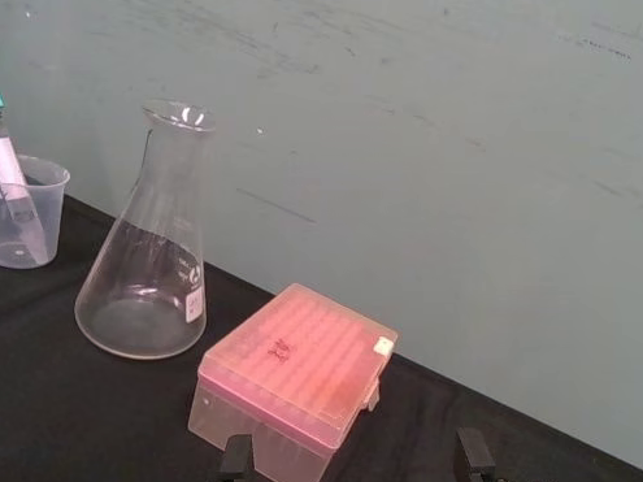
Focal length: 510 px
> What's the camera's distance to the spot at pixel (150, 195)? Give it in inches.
about 11.6 inches
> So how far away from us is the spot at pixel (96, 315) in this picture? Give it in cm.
about 31.2 centimeters
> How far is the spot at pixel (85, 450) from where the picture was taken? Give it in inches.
about 9.9 inches
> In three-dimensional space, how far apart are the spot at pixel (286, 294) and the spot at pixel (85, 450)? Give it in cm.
about 14.8 centimeters
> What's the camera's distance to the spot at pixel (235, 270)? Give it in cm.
about 76.5 centimeters
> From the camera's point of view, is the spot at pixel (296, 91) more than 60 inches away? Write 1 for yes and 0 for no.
0
